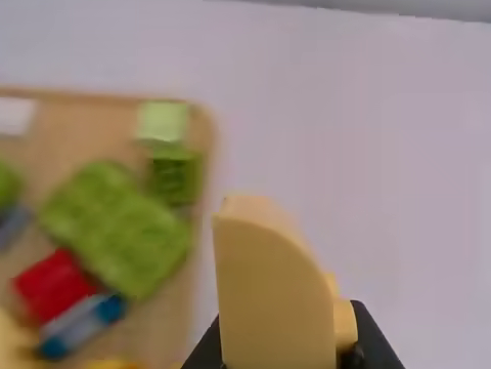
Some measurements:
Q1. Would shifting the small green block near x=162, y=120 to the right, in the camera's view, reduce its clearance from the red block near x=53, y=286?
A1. no

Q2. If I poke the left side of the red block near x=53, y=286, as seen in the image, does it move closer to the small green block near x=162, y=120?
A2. yes

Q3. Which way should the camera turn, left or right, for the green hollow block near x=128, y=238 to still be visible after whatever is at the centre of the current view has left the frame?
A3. left

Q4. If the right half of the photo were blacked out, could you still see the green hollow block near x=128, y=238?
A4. yes

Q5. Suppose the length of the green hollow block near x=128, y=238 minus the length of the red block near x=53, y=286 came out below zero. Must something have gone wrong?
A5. yes

